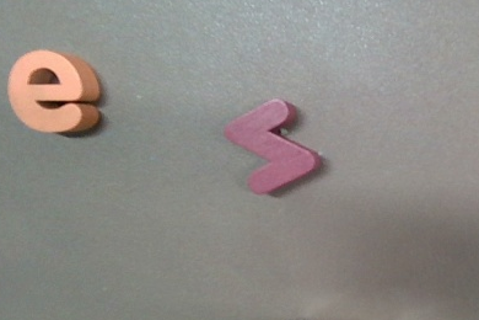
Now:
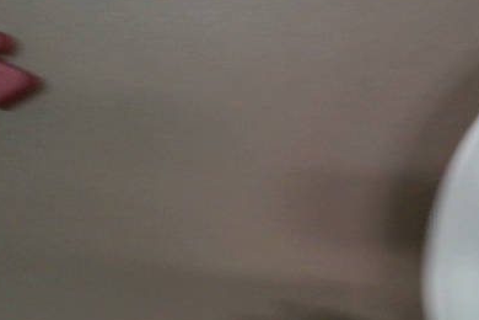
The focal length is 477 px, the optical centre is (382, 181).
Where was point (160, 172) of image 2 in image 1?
[460, 283]
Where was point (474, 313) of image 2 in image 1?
out of view
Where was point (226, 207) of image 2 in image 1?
out of view
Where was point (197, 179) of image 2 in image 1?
out of view
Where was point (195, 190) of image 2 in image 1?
out of view
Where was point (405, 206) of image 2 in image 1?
out of view
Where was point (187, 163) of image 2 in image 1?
out of view
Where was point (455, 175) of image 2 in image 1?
out of view
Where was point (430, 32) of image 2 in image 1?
out of view
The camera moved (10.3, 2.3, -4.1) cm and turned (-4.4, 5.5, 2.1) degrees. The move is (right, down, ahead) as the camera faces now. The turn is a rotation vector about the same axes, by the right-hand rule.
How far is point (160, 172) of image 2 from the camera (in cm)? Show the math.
Match in image 1: (460, 283)
Lens distortion: small
With the camera's turn undone = (460, 283) rotated by (4.4, -5.5, -2.1) degrees = (416, 242)
Shift in x = 416 − 160 = 256 px
Pixels from centre = 416 − 382 = 34 px
Depth = (focal length × move right − pixels from centre × move ahead) ÷ shift = (477 × 10.3 − 34 × (-4.1)) ÷ 256 = (4913.1 − (-139.4)) ÷ 256 = 5052.5 ÷ 256 = 19.7 cm
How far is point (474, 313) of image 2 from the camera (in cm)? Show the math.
Match in image 1: out of view, so can't triangulate
Depth ≈ 19.4 cm
